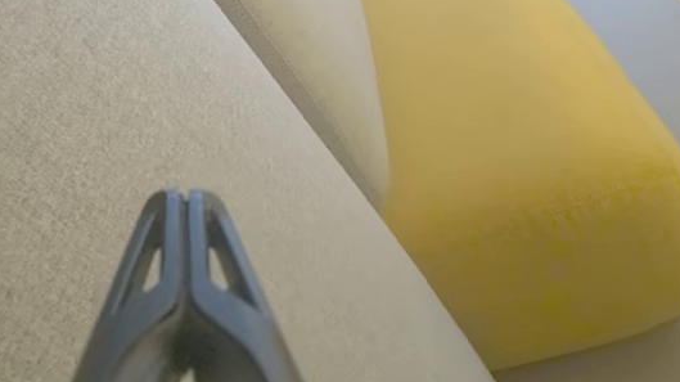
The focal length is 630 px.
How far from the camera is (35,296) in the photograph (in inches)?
7.43

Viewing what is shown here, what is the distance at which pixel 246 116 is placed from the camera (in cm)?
39.5

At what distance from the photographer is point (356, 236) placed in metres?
0.491

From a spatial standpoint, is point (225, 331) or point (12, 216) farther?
point (12, 216)

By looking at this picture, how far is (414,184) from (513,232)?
15.0 cm

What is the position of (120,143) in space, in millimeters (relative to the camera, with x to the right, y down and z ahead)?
(-92, -20, 256)

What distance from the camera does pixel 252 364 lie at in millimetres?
72

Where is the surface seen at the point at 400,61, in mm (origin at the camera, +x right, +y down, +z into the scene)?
(107, -239, 1203)

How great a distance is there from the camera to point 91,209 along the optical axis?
0.738 ft

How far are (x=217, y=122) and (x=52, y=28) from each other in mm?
123

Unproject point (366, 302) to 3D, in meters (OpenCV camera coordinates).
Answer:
(0.016, 0.075, 0.447)

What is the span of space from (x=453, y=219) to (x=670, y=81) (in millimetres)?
673

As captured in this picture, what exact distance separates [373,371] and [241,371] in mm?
351

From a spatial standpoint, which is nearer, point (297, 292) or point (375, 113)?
point (297, 292)

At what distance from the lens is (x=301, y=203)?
1.355ft

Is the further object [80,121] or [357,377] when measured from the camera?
[357,377]

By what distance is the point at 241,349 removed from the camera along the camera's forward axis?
7.3 centimetres

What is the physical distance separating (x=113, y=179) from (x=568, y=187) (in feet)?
2.356

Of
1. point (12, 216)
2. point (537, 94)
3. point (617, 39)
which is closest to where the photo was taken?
point (12, 216)

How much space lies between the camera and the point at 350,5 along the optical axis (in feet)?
3.629

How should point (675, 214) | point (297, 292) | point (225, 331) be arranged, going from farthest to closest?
point (675, 214), point (297, 292), point (225, 331)

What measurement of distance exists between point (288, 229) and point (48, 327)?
201 millimetres

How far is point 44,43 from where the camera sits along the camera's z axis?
23.4cm
